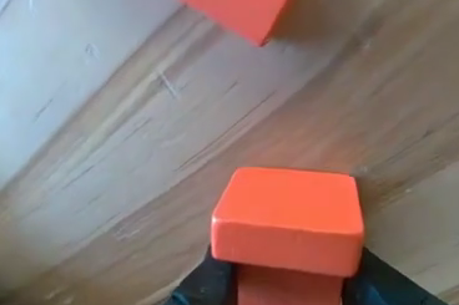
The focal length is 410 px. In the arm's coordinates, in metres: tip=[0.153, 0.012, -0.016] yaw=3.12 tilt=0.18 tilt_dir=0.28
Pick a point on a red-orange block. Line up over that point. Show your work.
Red-orange block: pixel (287, 224)
Where the gripper would land: (289, 265)
Error right in the picture ~ 0.001 m
Error up in the picture ~ 0.023 m
Picture right, in the arm's axes = (cos(yaw), sin(yaw)) = (cos(3.12), sin(3.12)) = (-1.000, 0.022)
Picture up, in the arm's axes = (-sin(yaw), cos(yaw)) = (-0.022, -1.000)
Move = error right * picture right + error up * picture up = 0.001 * (-1.000, 0.022) + 0.023 * (-0.022, -1.000) = (-0.002, -0.023) m
Target = tip + move = (0.153, 0.012) + (-0.002, -0.023) = (0.151, -0.011) m
Distance to move = sqrt((-0.002)**2 + (-0.023)**2) = 0.023 m
Lined up before the move (within 0.02 m)? 0.023 >= 0.02, so no
